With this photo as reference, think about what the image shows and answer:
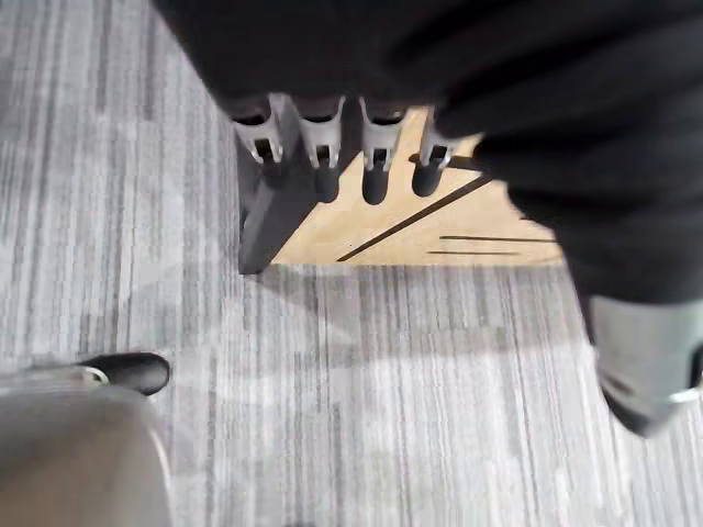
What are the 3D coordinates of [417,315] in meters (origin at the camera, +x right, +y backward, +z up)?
(0.130, -0.754, -0.097)

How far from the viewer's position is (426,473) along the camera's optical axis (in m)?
0.698

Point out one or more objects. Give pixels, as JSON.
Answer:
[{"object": "stand", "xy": [269, 219]}]

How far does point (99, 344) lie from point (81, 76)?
1.506 ft

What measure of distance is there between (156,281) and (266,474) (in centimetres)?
38.8

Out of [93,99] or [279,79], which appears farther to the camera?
[93,99]

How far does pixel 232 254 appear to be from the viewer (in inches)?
24.38

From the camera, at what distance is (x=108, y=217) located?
0.551m

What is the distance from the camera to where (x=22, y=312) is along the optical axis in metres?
0.488

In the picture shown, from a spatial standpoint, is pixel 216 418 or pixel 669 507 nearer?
pixel 216 418

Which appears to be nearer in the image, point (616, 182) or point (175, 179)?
point (616, 182)

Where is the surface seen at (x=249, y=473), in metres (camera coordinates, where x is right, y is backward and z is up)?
(-0.193, -0.580, -0.350)

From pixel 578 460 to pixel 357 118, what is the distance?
3.329 feet

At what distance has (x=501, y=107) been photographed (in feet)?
0.203

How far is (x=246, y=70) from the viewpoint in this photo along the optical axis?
3.08 inches

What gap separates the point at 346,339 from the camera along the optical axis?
0.684 m

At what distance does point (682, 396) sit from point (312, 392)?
601mm

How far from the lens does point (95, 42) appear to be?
58.8 cm
